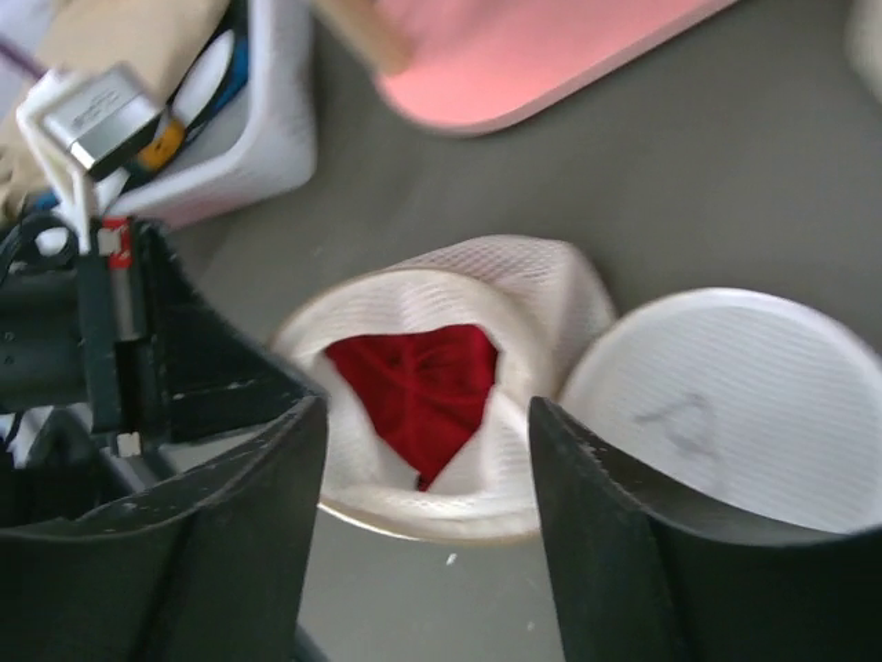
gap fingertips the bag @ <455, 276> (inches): 4.9
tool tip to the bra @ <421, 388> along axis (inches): 3.8
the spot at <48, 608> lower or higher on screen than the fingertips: lower
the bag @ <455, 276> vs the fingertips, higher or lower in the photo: higher
